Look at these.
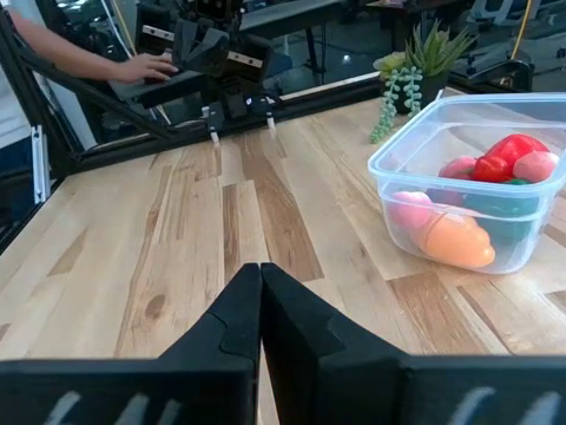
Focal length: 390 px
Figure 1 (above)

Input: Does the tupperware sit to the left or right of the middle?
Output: Right
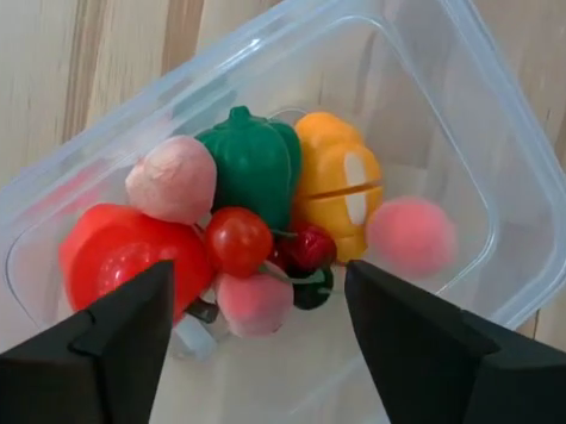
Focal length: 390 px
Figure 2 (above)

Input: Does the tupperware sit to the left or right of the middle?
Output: Right
